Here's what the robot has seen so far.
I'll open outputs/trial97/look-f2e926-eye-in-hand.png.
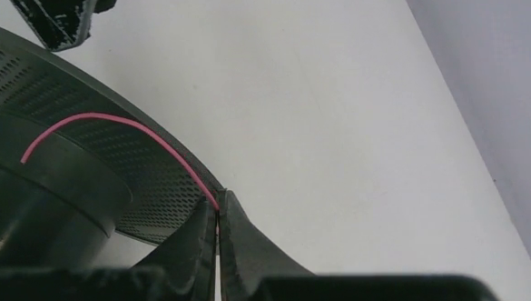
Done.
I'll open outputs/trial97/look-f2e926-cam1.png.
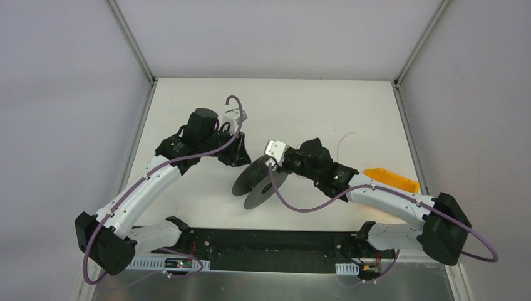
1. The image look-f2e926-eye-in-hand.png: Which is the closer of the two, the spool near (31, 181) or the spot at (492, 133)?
The spool near (31, 181).
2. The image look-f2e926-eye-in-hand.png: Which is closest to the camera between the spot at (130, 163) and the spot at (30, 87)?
The spot at (30, 87).
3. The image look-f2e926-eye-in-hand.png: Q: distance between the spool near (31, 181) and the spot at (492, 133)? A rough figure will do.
24 in.
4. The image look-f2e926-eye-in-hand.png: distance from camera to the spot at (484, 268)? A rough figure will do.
21 in.
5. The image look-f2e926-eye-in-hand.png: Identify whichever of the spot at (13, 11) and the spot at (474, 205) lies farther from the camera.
The spot at (474, 205).
